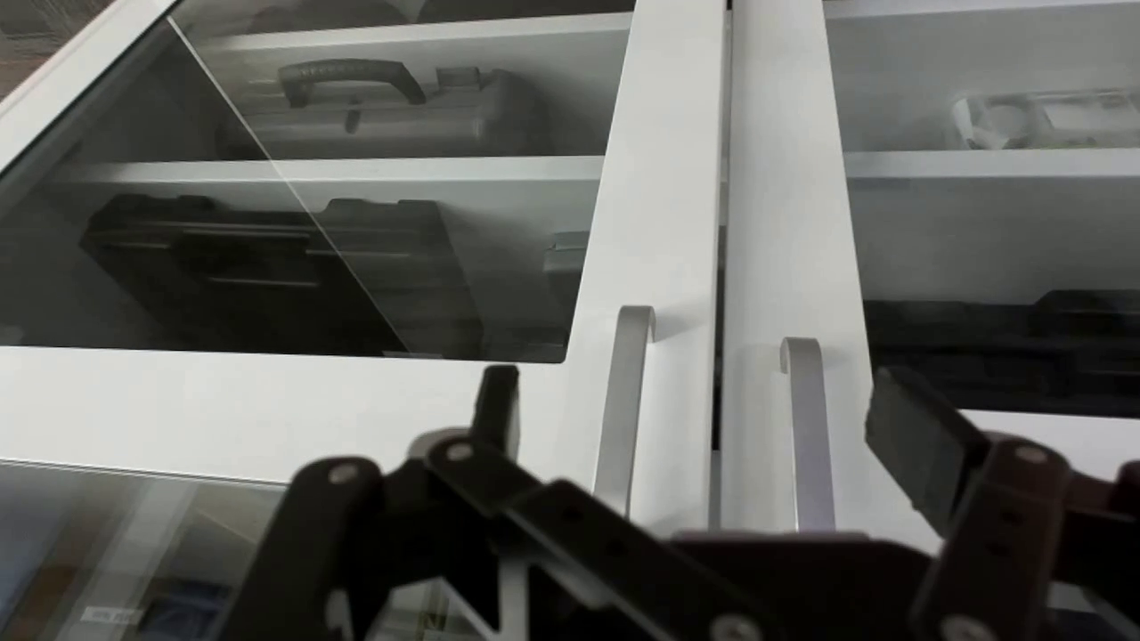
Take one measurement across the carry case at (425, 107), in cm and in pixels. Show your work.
Physical size ≈ 31.0 cm
Endpoints: (238, 109), (544, 106)
Size in the image = √((544 − 238)² + (109 − 106)²) = 306 px
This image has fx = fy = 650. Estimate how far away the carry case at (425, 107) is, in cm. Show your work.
Distance from the camera = focal length × physical size / size in the image = 650 × 31.0 / 306 = 65.8 cm
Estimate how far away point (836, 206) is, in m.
0.345
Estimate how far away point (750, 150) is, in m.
0.385
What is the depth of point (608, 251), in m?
0.326
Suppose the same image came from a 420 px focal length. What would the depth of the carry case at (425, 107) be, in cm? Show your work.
Distance from the camera = focal length × physical size / size in the image = 420 × 31.0 / 306 = 42.5 cm
